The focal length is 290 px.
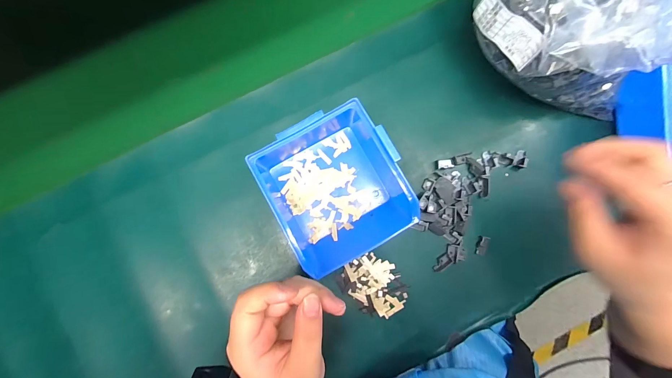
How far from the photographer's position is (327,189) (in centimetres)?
32.5

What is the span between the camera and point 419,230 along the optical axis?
322 mm

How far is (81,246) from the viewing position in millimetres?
320

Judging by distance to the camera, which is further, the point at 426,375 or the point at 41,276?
the point at 41,276

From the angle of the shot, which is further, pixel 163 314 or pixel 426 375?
pixel 163 314

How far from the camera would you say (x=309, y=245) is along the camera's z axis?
317 millimetres

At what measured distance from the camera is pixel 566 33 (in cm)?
24.1

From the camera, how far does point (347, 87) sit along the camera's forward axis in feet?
1.098

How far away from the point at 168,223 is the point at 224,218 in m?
0.061

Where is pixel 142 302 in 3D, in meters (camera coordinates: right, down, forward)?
(-0.215, 0.126, 0.320)

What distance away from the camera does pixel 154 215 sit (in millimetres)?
320

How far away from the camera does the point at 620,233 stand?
19.9 centimetres

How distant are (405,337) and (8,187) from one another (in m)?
0.473

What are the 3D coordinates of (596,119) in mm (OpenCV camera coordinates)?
(303, -81, 337)

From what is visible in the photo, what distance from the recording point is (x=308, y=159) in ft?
1.073

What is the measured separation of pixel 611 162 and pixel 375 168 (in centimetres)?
19.4

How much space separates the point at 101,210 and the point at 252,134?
7.41 inches

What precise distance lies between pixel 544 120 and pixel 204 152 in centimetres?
39.8

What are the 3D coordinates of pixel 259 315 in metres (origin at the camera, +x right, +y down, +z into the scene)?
(-0.052, 0.085, 0.196)

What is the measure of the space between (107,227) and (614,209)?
1.525 feet
